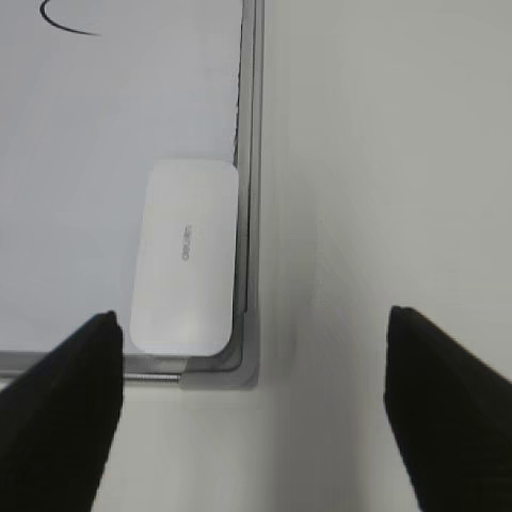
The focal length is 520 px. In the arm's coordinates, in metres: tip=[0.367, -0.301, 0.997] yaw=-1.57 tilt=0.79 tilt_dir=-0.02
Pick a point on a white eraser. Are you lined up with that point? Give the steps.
White eraser: pixel (181, 319)
Where the gripper would land if lowered straight down: (239, 401)
Offset right in the image ~ -0.035 m
Offset up in the image ~ 0.046 m
Image right, in the arm's axes = (cos(yaw), sin(yaw)) = (cos(-1.57), sin(-1.57)) = (0.001, -1.000)
Image up, in the arm's axes = (-sin(yaw), cos(yaw)) = (1.000, 0.001)
Move = offset right * image right + offset up * image up = -0.035 * (0.001, -1.000) + 0.046 * (1.000, 0.001) = (0.046, 0.035) m
Goal = tip + move = (0.367, -0.301) + (0.046, 0.035) = (0.413, -0.266) m
Length of the move = sqrt(0.046**2 + 0.035**2) = 0.058 m
Lined up (within 0.02 m)? 0.058 >= 0.02, so no
